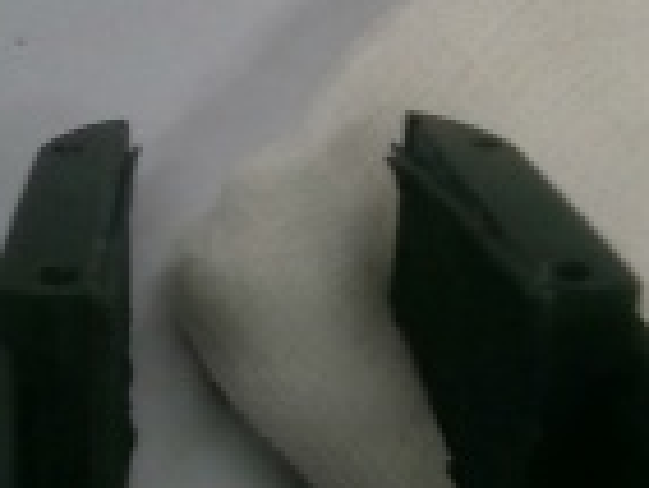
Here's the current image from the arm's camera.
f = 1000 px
How much extra distance from the camera does pixel (642, 94) have compared with pixel (85, 366)?
a) 1.4 inches
b) 2.5 inches
b

Estimate depth: pixel (181, 435).
a) 8.5 inches
b) 4.2 inches
b

What's the distance from my viewpoint to pixel (315, 458)?
a) 15.9 inches
b) 4.0 inches
c) 8.0 inches
b

